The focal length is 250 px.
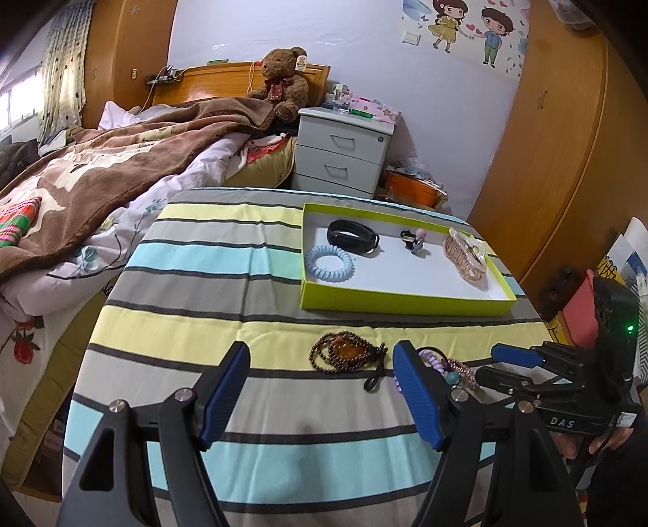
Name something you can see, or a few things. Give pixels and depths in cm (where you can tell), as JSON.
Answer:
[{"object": "pale blue coil tie", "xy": [329, 264]}, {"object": "small pink-topped trinket", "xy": [415, 239], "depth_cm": 31.8}, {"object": "black band", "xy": [352, 237]}, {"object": "brown bead bracelet", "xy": [344, 351]}, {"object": "green tray", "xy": [405, 302], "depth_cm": 22.6}]

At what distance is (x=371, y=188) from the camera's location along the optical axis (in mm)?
1012

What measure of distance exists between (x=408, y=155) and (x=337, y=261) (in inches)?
50.55

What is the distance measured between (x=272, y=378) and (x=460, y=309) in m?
0.206

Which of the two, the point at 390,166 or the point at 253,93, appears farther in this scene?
the point at 390,166

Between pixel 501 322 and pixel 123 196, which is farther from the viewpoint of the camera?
pixel 123 196

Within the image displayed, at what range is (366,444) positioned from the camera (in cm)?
14.7

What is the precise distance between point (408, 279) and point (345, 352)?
13.5 centimetres

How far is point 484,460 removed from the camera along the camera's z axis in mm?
135

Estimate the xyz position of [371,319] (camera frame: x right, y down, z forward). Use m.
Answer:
(0.049, 0.039, 0.232)

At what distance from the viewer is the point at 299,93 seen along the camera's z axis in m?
0.913

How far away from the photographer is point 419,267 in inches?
12.03

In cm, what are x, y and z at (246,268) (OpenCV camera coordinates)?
(-7.7, -1.1, 25.1)

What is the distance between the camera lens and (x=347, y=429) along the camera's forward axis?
154 millimetres

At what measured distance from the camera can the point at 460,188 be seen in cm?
126.0

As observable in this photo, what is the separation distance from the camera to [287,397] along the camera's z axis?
0.542 feet

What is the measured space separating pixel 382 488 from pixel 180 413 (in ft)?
0.479

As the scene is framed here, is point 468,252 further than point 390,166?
No
